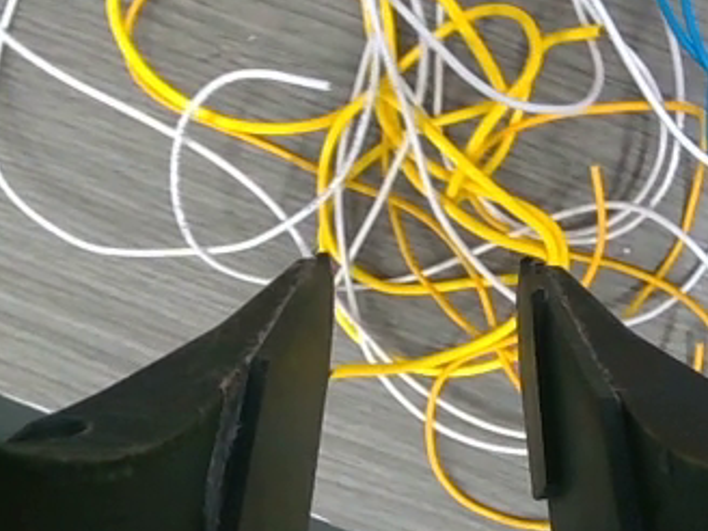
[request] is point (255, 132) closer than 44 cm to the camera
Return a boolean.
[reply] True
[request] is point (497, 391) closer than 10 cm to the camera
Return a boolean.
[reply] False
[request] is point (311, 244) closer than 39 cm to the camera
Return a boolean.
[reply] True
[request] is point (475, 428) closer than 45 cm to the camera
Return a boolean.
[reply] True
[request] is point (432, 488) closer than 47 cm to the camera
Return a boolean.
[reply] True
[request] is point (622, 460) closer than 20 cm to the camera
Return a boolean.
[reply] True
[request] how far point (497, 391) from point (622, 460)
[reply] About 16.4 cm
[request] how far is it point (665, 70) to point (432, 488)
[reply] About 13.4 cm
